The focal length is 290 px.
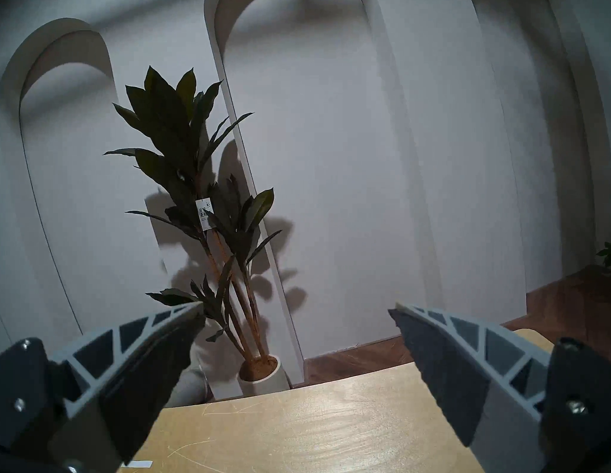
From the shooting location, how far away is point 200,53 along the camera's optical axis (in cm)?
118.6

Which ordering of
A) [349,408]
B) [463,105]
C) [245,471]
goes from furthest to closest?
[463,105]
[349,408]
[245,471]

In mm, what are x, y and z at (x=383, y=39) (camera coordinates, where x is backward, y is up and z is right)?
(-1260, 937, 375)

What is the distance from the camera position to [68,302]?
1.568 meters

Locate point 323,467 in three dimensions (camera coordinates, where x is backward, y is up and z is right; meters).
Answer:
(-0.259, -0.225, 0.018)

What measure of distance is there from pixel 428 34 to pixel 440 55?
0.114 m

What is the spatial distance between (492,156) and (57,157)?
232.4 centimetres

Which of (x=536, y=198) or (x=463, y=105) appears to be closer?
(x=463, y=105)

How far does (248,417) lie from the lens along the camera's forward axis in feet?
1.147

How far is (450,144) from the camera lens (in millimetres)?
1300

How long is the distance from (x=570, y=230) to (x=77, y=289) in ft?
10.086

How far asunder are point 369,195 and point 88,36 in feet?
5.928

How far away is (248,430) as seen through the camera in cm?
32.7

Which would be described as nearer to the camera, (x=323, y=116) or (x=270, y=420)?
(x=270, y=420)

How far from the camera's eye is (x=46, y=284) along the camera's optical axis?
1437 mm

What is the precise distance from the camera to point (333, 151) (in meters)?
1.479

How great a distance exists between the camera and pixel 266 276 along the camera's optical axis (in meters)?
1.394

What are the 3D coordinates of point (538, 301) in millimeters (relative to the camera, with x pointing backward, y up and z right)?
(-1540, -394, 1373)

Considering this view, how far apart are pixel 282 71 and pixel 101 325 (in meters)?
1.794

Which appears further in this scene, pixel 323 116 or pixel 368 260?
pixel 368 260

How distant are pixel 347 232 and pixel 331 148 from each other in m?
0.455

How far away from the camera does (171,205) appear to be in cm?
130.4

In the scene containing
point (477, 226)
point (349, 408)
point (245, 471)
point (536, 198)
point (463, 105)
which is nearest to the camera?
point (245, 471)
